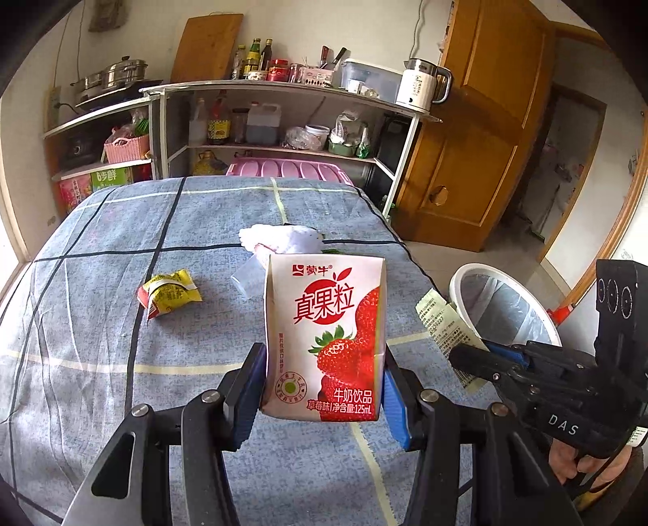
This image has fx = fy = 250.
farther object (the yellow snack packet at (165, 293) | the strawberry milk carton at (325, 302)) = the yellow snack packet
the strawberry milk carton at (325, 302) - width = 5 centimeters
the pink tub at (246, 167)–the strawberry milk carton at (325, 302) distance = 107 centimeters
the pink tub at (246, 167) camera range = 98 centimeters
